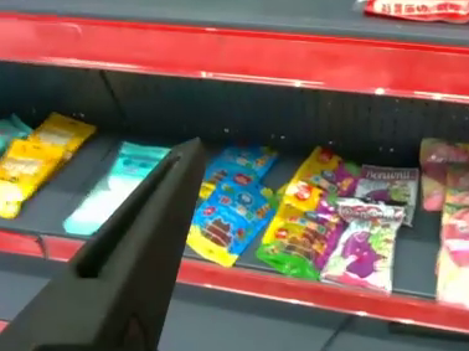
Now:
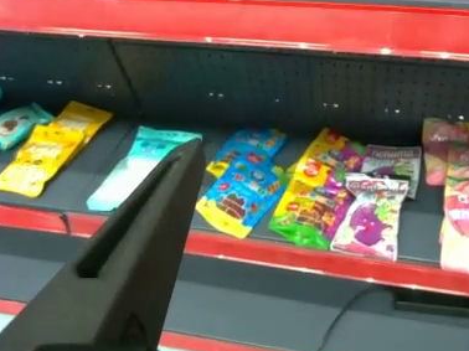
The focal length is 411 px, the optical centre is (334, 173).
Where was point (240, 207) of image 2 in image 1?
[225, 234]
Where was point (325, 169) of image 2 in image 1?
[317, 192]
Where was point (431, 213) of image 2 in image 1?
[427, 242]
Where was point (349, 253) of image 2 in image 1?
[340, 285]
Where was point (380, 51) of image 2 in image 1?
[373, 91]
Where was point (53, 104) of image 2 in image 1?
[34, 116]
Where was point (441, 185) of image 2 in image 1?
[438, 211]
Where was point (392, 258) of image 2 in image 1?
[386, 291]
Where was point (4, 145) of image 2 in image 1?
out of view
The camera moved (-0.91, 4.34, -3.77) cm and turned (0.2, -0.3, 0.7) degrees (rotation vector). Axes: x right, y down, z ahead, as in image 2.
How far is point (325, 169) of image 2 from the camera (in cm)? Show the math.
In image 1: (317, 192)
Lens distortion: small
Corrected for the turn = (317, 192) rotated by (-0.2, 0.3, -0.7) degrees = (319, 194)
Shift in y = 194 − 169 = 25 px
Pixels from centre = 194 − 173 = 21 px
Depth = (focal length × move down − pixels from centre × move ahead) ÷ shift = (411 × 4.34 − 21 × (-3.77)) ÷ 25 = (1783.74 − (-79.17)) ÷ 25 = 1862.91 ÷ 25 = 74.5 cm
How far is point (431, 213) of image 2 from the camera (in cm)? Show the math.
In image 1: (427, 242)
Lens distortion: small
Corrected for the turn = (427, 242) rotated by (-0.2, 0.3, -0.7) degrees = (430, 242)
Shift in y = 242 − 213 = 29 px
Pixels from centre = 242 − 173 = 69 px
Depth = (focal length × move down − pixels from centre × move ahead) ÷ shift = (411 × 4.34 − 69 × (-3.77)) ÷ 29 = (1783.74 − (-260.13)) ÷ 29 = 2043.87 ÷ 29 = 70.5 cm
